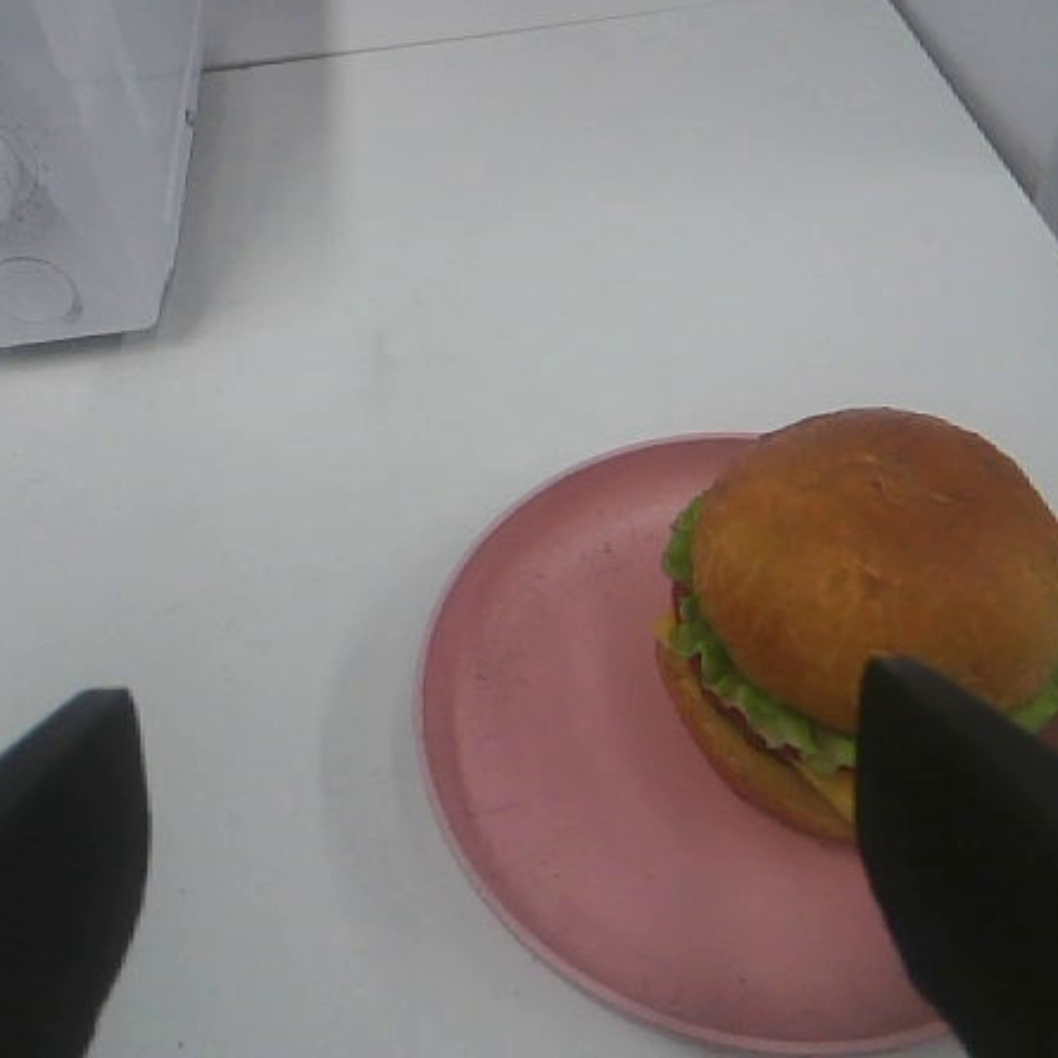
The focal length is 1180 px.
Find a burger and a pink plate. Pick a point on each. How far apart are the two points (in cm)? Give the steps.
Burger: at (876, 595), depth ≈ 31.2 cm
Pink plate: at (543, 750), depth ≈ 38.4 cm
Offset across the image ≈ 10.2 cm
Depth offset = 38.4 − 31.2 = 7.2 cm
Total distance = √(offset across the image² + depth offset²) = √(10.2² + 7.2²) = 12.5 cm
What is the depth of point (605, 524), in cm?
43.8
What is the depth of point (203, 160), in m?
0.64
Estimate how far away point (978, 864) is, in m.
0.09
